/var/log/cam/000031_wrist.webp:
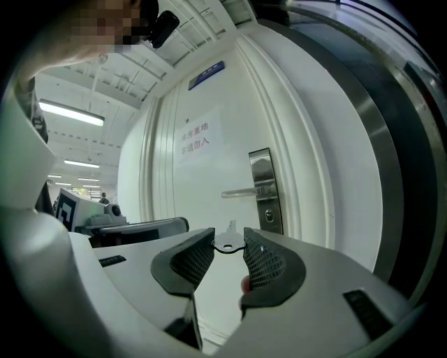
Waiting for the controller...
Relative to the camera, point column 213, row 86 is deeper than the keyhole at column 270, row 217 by 213 millimetres.
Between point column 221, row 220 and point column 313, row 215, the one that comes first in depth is point column 313, row 215.
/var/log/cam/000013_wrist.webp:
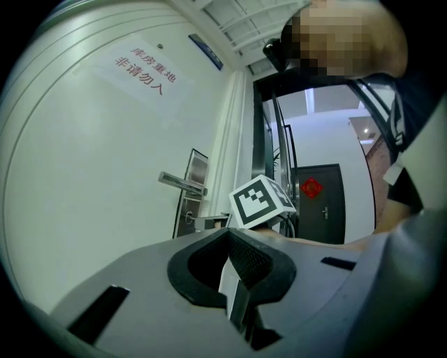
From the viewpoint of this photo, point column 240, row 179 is 497 millimetres away.
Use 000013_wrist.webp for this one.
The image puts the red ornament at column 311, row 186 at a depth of 3260 millimetres.
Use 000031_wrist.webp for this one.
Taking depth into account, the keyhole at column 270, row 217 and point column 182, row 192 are 403 millimetres apart.
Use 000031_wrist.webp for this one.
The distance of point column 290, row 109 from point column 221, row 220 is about 445 millimetres.
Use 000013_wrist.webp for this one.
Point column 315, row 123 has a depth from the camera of 3358 millimetres.
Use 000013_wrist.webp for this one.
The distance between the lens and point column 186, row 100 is 309 millimetres.
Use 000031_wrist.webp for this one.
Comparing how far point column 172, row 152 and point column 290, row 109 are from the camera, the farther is point column 172, row 152.
